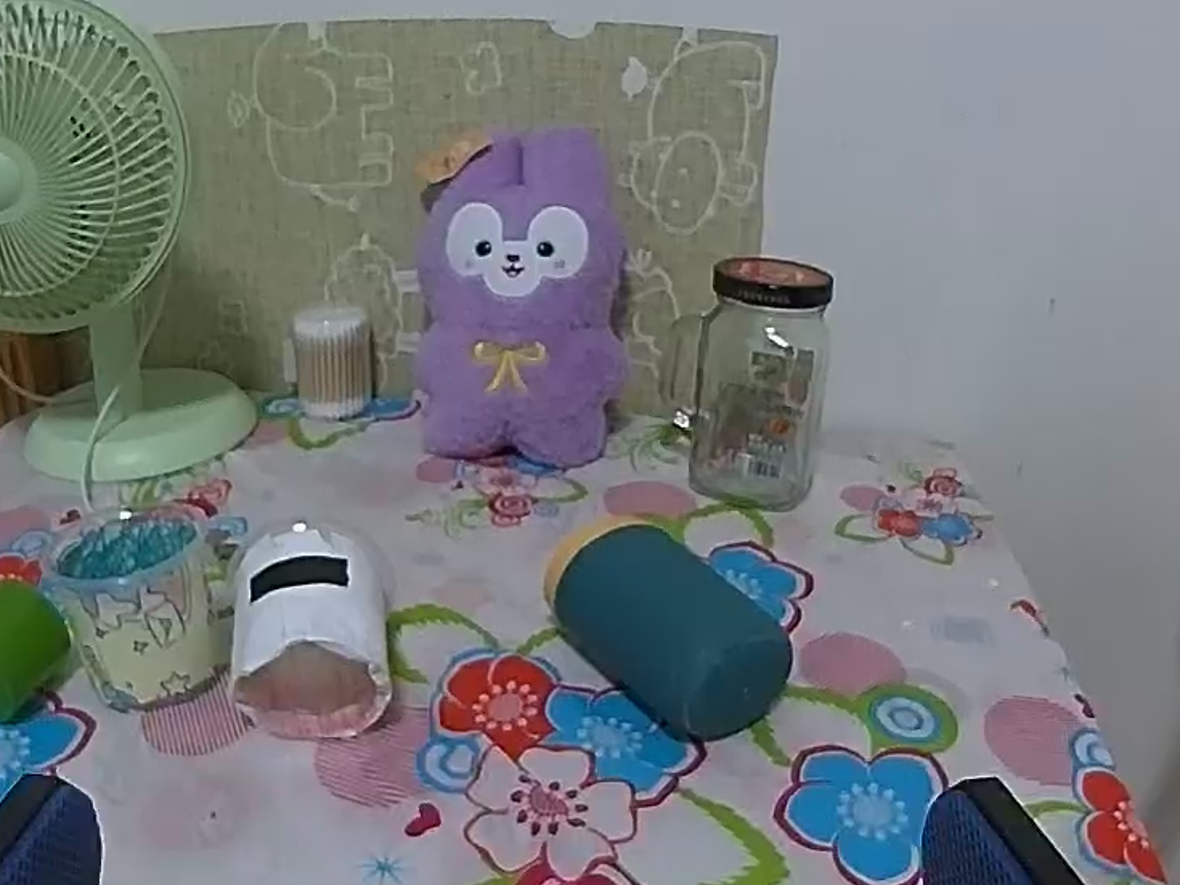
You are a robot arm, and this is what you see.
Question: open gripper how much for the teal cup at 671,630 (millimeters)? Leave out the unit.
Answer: 68

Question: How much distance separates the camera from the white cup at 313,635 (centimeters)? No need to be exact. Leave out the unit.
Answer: 38

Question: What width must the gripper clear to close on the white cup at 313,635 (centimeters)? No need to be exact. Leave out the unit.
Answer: 6

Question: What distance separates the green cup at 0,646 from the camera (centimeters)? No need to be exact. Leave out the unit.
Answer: 39

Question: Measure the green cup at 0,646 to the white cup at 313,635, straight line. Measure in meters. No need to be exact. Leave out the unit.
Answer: 0.15

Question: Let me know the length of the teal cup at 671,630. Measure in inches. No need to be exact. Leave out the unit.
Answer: 5

